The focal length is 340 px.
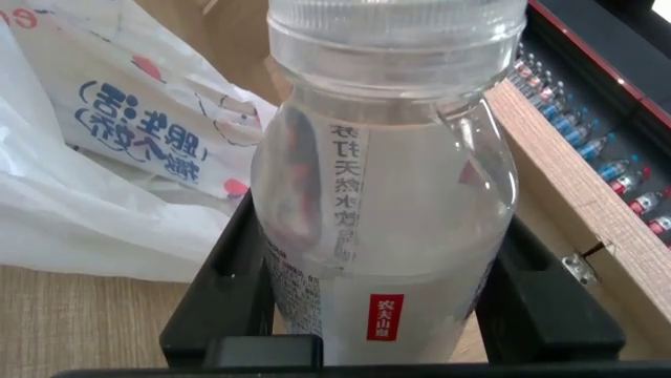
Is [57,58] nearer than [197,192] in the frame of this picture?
Yes

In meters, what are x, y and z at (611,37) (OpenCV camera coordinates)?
(1.504, -0.808, 1.811)

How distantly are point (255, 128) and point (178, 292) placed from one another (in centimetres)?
17.8

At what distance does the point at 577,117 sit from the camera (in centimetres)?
178.0

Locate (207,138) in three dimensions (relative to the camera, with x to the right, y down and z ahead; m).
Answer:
(-0.117, -0.046, 0.317)

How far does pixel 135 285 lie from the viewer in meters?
0.20

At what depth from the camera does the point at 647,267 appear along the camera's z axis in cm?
20.9

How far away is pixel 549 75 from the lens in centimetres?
186.6

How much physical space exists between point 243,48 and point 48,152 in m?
0.55

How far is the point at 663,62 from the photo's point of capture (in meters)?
1.69

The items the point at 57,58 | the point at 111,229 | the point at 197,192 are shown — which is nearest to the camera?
the point at 111,229

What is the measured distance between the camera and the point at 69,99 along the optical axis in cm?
22.4

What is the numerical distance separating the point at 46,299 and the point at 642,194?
2.18 m

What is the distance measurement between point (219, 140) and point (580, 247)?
31.3 cm

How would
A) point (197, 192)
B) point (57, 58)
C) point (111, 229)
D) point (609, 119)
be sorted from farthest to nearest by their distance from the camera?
point (609, 119), point (197, 192), point (57, 58), point (111, 229)

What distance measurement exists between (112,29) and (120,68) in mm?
27

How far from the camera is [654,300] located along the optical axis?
20.4 cm

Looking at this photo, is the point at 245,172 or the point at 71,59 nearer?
the point at 71,59

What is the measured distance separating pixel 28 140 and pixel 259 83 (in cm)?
48.4

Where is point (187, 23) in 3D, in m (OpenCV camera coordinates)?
(-0.209, -0.235, 0.486)

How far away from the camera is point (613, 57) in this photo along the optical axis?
1.79 m

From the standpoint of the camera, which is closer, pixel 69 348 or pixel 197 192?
pixel 69 348

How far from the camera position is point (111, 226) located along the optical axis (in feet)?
0.46
